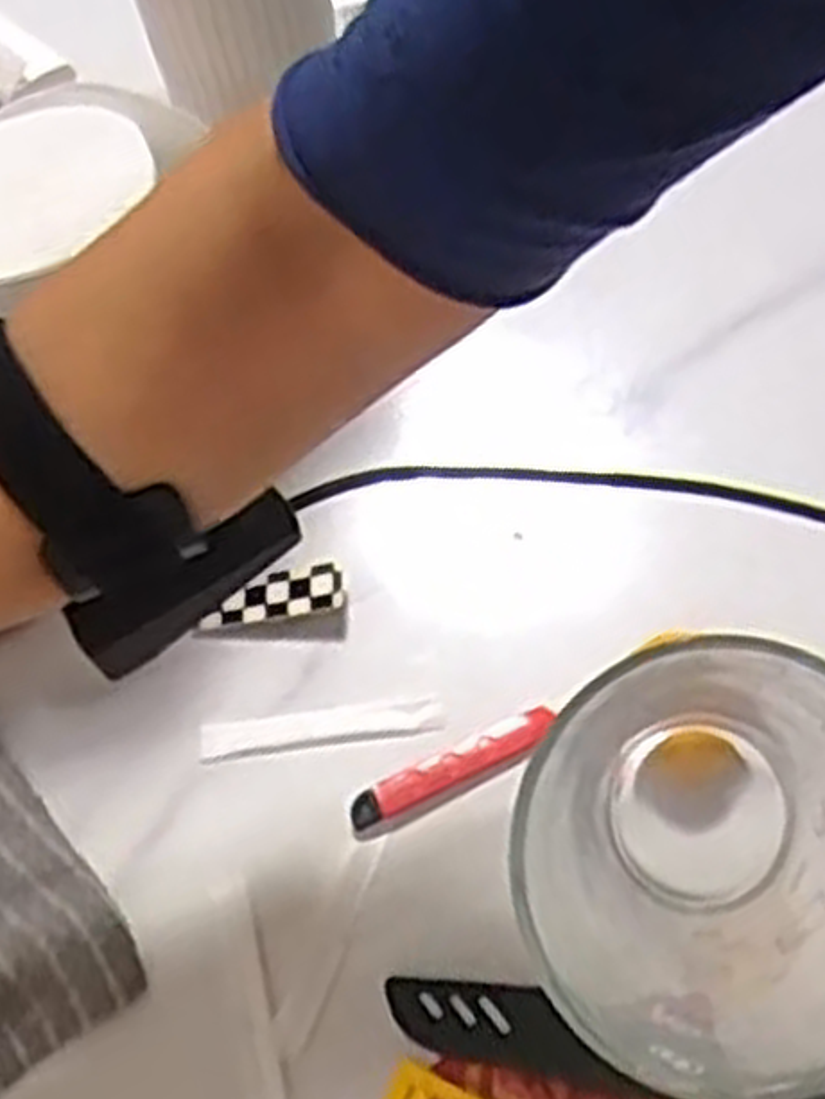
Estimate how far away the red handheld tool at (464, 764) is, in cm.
48.2
